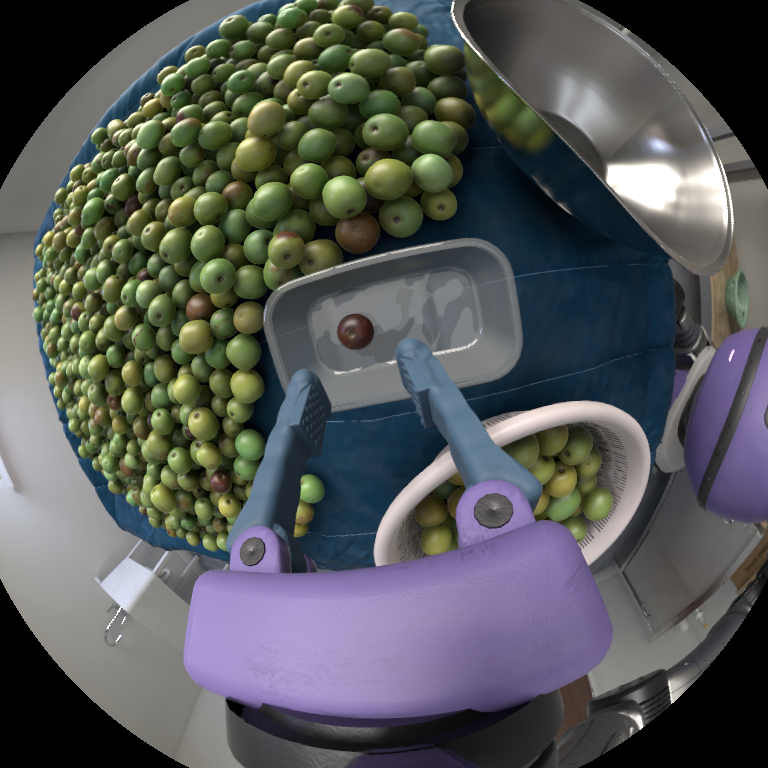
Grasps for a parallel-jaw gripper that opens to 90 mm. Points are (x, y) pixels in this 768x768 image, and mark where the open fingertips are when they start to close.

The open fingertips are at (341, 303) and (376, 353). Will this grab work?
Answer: Yes

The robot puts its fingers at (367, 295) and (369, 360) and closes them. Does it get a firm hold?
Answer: Yes

